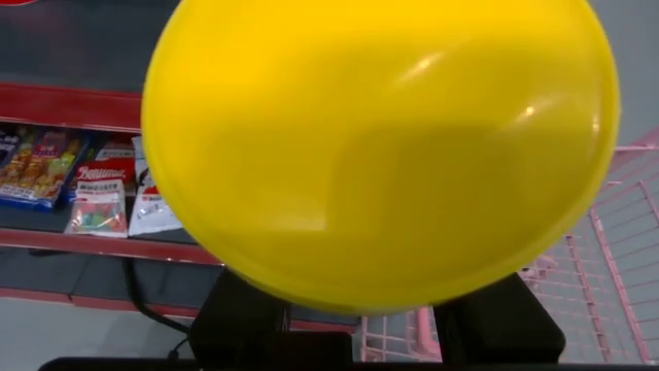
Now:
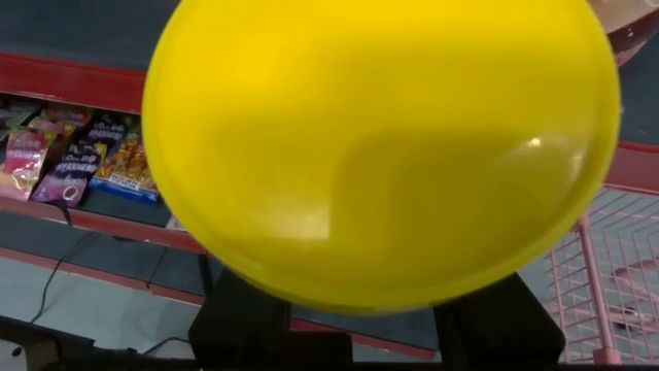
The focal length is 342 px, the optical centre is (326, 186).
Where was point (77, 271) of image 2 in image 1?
out of view
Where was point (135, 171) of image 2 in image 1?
[28, 181]
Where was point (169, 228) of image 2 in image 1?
[69, 233]
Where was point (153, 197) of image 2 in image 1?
[50, 204]
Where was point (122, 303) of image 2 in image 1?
[44, 319]
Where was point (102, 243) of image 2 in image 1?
[17, 260]
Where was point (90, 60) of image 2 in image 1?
out of view
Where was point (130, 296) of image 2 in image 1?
[53, 311]
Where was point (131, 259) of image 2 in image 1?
[50, 273]
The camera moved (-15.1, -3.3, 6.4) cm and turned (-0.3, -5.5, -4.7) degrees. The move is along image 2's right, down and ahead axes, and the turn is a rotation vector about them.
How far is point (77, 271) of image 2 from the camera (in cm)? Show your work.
Same point in image 1: out of view, so can't triangulate
Depth ≈ 106.5 cm
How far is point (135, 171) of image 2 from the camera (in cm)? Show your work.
Same point in image 1: (28, 181)
Lens distortion: small
With the camera's turn undone = (28, 181) rotated by (0.3, 5.5, 4.7) degrees = (83, 158)
Parallax in x = 83 - 135 = -52 px
Pixels from centre = 83 - 326 = -243 px
Depth = (focal length × move right - pixels from centre × move ahead) / parallax = (342 × (-15.1) - (-243) × 6.4) / (-52) = (-5164.2 - (-1555.2)) / (-52) = -3609 / (-52) = 69.4 cm
